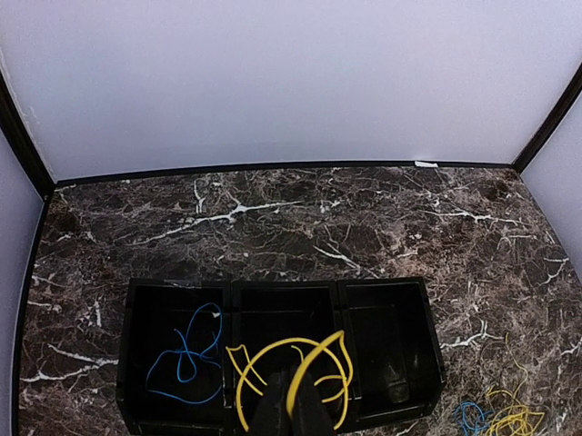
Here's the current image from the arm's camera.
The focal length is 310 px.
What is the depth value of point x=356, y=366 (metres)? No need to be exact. 0.30 metres
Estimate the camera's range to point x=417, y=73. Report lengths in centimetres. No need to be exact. 47 centimetres
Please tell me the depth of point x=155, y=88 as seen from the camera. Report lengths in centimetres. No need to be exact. 42 centimetres
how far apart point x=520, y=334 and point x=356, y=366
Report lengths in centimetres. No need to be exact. 36 centimetres
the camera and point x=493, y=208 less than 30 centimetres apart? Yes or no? No
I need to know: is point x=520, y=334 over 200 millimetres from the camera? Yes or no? Yes
